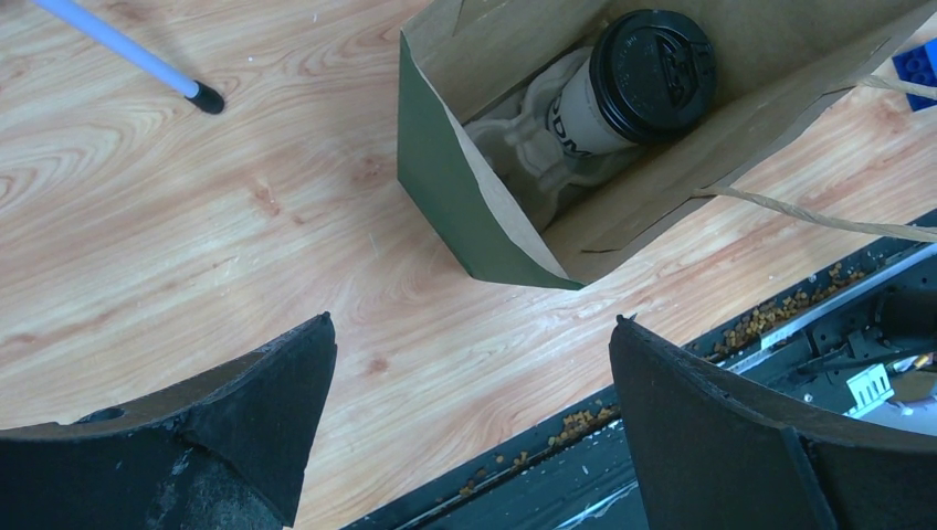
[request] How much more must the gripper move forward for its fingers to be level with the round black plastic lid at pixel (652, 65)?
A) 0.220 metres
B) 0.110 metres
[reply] A
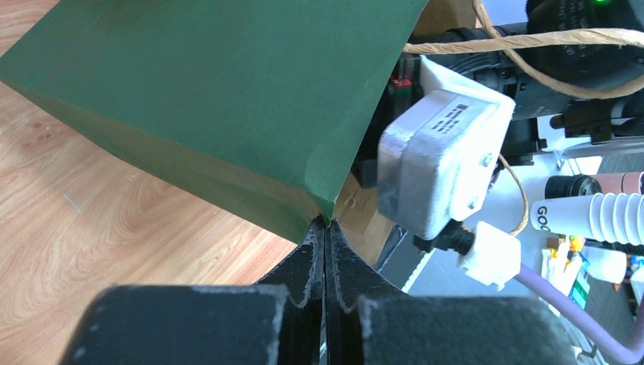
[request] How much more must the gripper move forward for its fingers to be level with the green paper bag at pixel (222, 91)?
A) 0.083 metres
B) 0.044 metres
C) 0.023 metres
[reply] B
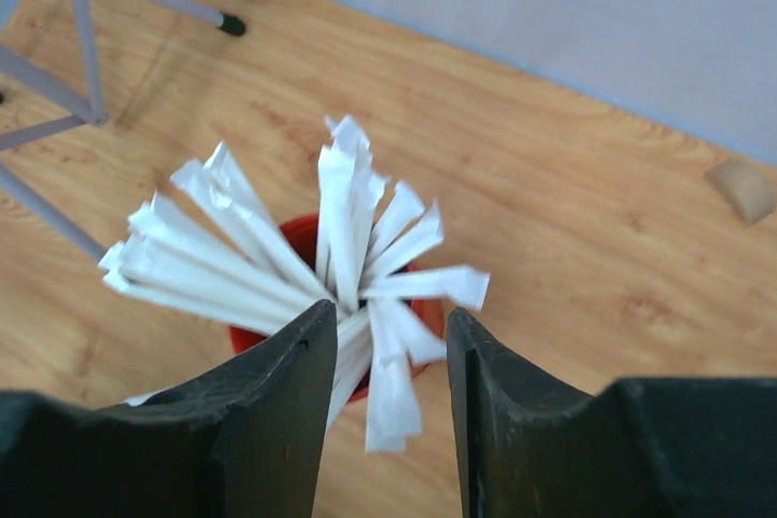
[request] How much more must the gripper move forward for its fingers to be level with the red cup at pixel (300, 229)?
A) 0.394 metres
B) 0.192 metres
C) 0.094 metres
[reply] C
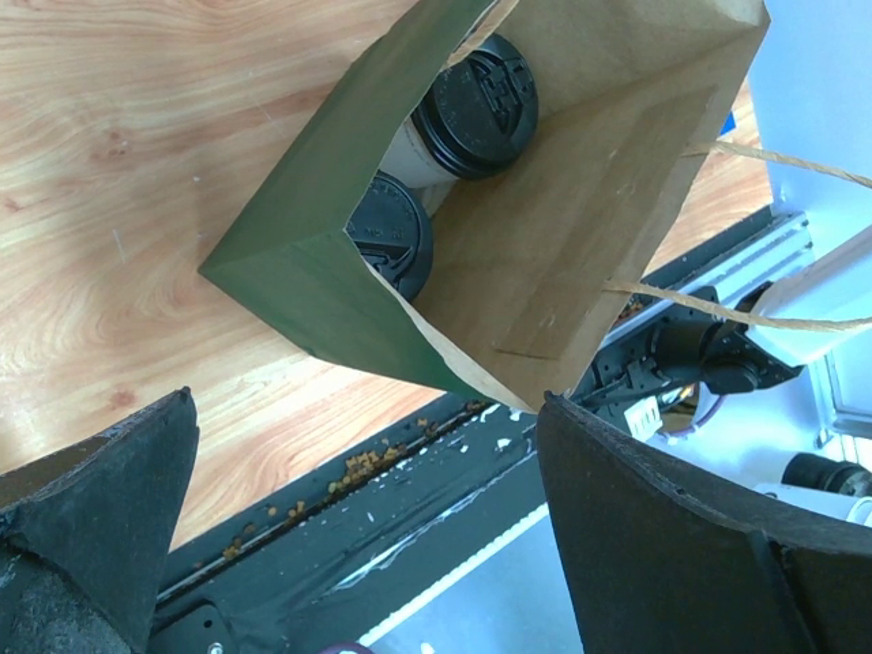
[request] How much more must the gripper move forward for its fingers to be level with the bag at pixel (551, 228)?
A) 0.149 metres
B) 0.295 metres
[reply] A
